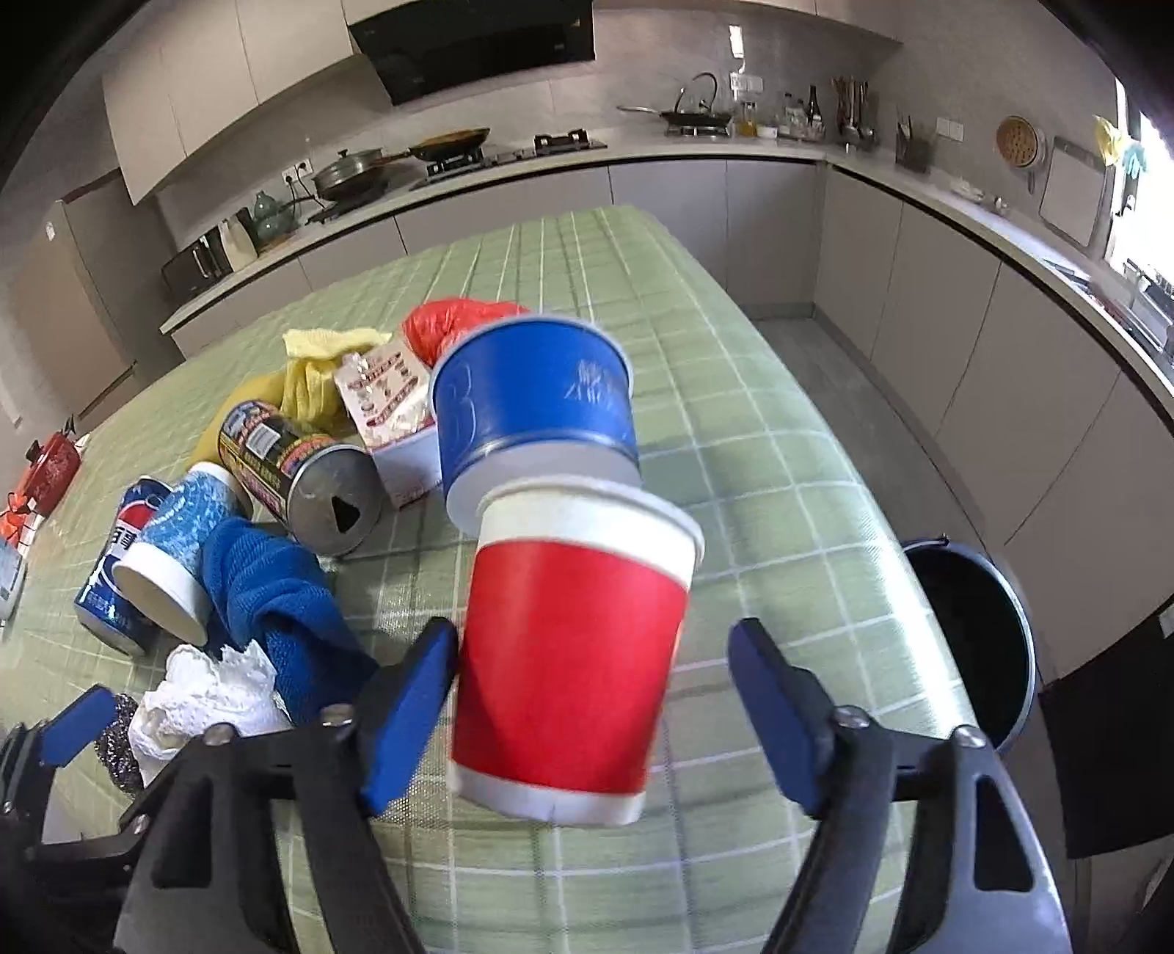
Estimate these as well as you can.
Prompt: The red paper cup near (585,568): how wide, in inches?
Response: 2.0 inches

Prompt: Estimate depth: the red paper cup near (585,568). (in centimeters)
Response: 10.0 centimeters

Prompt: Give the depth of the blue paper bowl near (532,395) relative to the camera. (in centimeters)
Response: 13.3 centimeters

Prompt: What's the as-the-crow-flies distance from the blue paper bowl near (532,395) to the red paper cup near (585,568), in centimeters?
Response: 6.0 centimeters

